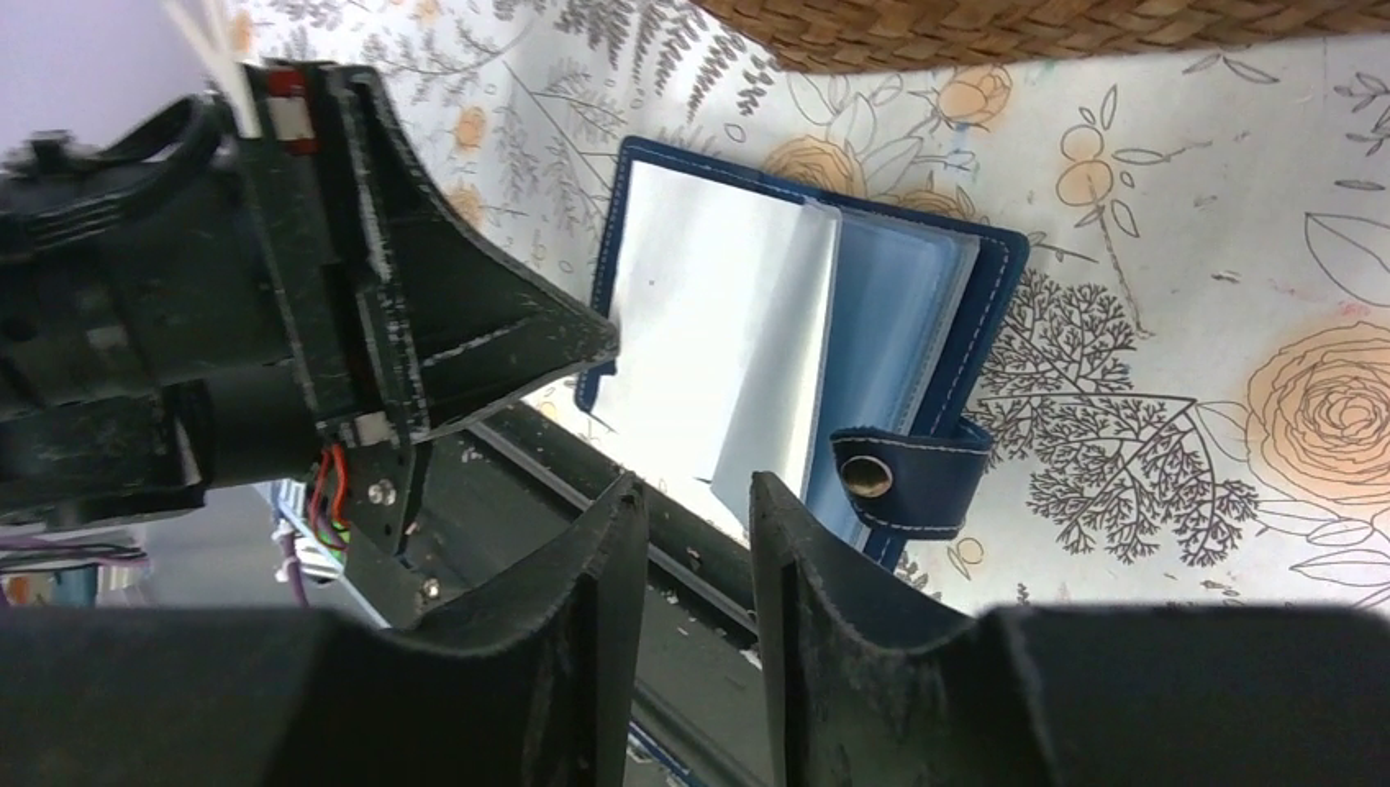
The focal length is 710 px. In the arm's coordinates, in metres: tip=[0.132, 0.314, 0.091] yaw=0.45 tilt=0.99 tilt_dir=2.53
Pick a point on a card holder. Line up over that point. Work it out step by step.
Card holder: pixel (890, 479)
Going straight down, the gripper lands at: (823, 459)
Error right in the picture ≈ 0.025 m
Error up in the picture ≈ -0.001 m
Picture right, in the arm's axes = (cos(yaw), sin(yaw)) = (cos(0.45), sin(0.45)) = (0.900, 0.435)
Picture up, in the arm's axes = (-sin(yaw), cos(yaw)) = (-0.435, 0.900)
Move = error right × picture right + error up × picture up = 0.025 × (0.900, 0.435) + (-0.001) × (-0.435, 0.900) = (0.023, 0.010) m
New position = tip + move = (0.132, 0.314) + (0.023, 0.010) = (0.155, 0.324) m
Distance to move = √(0.023² + 0.010²) = 0.025 m
Lined up already (within 0.02 m)? 0.025 ≥ 0.02, so no
